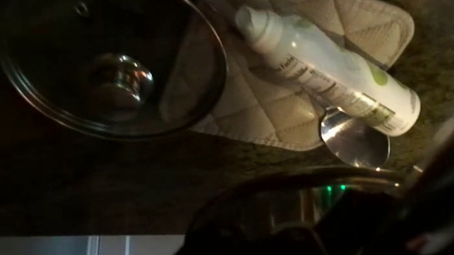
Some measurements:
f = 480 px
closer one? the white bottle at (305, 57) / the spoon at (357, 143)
The white bottle
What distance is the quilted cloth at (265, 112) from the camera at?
48.6 centimetres
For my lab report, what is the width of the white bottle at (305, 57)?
4.6 centimetres
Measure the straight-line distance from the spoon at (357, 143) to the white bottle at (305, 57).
16.9 centimetres
